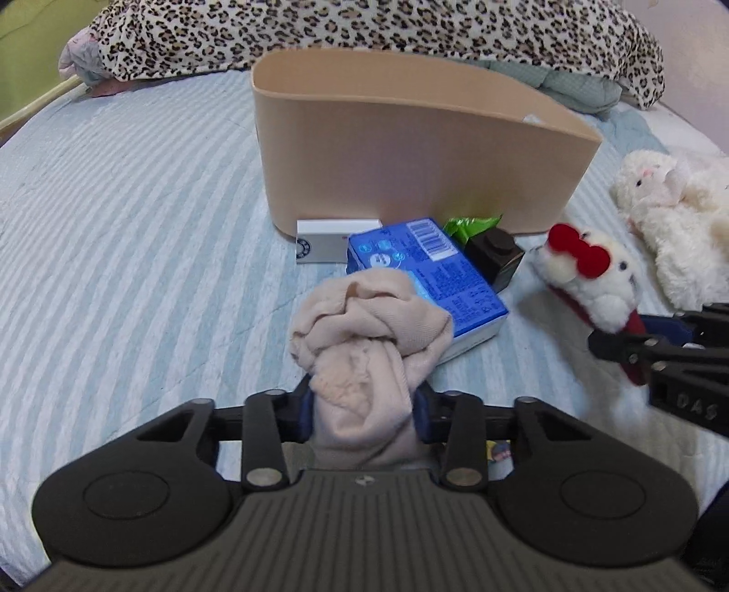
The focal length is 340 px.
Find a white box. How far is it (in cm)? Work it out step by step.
Location: (320, 239)
Edge pixels: (338, 219), (339, 262)
Apparent size = sqrt((339 - 338)^2 + (262 - 219)^2) = 43 px
Real size: about 3.2 cm
Depth = focal length * real size / apparent size = 340 * 3.2 / 43 = 25.3 cm
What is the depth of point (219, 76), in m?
0.56
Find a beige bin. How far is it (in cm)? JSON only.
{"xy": [391, 136], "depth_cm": 18.9}
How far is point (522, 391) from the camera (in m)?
0.19
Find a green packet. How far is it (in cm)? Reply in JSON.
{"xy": [459, 229], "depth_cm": 24.5}
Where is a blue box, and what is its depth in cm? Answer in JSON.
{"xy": [416, 247], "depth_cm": 22.0}
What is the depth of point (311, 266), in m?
0.25
